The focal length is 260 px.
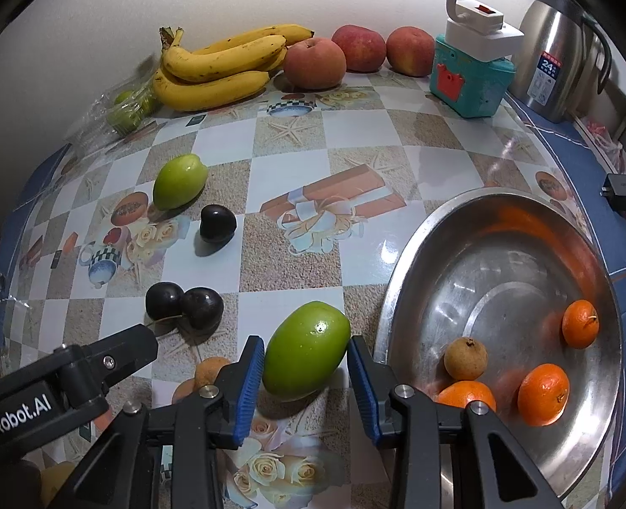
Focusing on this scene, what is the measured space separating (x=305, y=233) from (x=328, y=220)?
19 mm

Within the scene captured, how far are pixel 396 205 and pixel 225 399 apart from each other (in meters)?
0.164

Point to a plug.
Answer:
(484,43)

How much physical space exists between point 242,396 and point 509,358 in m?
0.166

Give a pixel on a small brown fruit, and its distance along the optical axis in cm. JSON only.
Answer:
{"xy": [465, 358], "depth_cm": 11.3}

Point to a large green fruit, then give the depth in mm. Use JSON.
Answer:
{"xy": [306, 349], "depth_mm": 111}

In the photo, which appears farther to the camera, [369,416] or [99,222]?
[99,222]

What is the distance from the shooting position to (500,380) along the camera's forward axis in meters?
0.121

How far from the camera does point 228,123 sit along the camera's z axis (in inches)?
9.65

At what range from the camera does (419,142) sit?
21.0cm

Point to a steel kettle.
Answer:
[558,65]

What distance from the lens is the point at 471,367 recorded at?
0.110 metres

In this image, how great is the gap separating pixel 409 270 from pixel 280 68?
12.71 inches

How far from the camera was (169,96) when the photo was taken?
0.824 feet

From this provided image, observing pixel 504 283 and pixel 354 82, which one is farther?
pixel 354 82

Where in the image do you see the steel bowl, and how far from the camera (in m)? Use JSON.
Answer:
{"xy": [393, 306], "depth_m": 0.119}

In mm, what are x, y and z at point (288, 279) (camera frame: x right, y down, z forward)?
(-16, 16, 164)

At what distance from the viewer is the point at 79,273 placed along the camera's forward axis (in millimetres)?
185

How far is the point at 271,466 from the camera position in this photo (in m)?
0.113

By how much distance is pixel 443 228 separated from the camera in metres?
0.140

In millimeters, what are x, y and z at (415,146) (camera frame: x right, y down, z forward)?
(93, -99, 207)

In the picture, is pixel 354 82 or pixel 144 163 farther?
pixel 354 82
